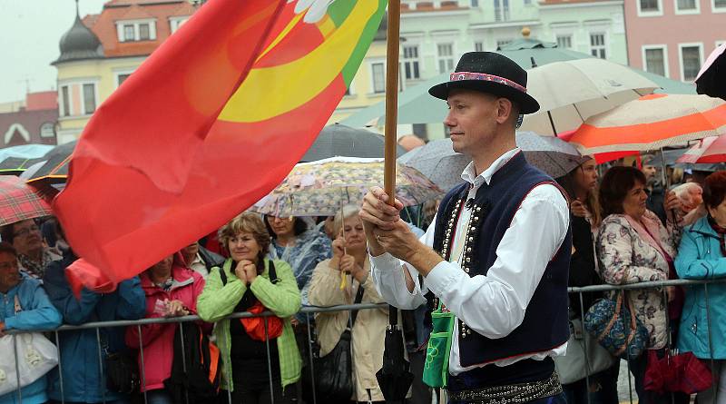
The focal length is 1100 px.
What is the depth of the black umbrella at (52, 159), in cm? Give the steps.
Opposite edges: (26, 181), (76, 141)
Physical size ≈ 44.2 cm
Size in the image = √((76 − 26)² + (181 − 141)²) = 64 px
Distance = focal length × physical size ÷ size in the image = 1100 × 44.2 ÷ 64 = 759.7 cm
